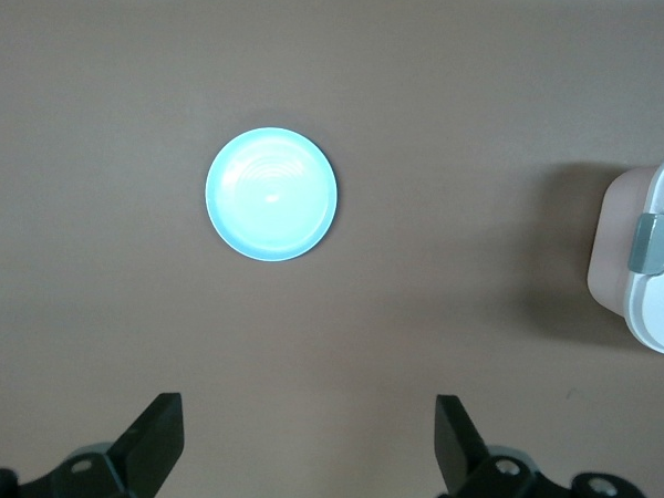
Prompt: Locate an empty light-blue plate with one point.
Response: 272,195

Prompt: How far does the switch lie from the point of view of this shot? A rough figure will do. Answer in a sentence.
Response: I don't see any switch in this image.

